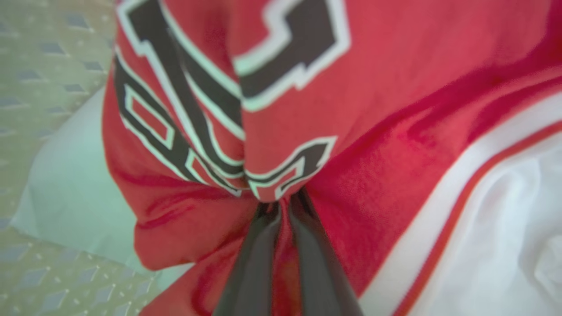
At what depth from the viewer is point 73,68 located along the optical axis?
0.078 m

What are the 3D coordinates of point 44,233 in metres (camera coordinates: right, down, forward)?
(-0.108, 0.031, 0.091)

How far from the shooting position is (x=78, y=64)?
0.078 metres

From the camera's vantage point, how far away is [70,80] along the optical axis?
0.080 meters

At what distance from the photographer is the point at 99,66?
86 millimetres

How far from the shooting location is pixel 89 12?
0.068 m

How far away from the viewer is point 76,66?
3.07 inches

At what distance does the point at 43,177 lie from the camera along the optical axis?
86 mm

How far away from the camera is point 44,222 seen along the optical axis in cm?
9.1

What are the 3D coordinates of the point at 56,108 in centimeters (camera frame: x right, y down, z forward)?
(-9.2, -2.4, 8.2)

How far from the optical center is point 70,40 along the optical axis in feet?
0.228

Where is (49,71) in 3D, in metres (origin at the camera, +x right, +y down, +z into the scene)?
(-0.083, -0.034, 0.071)
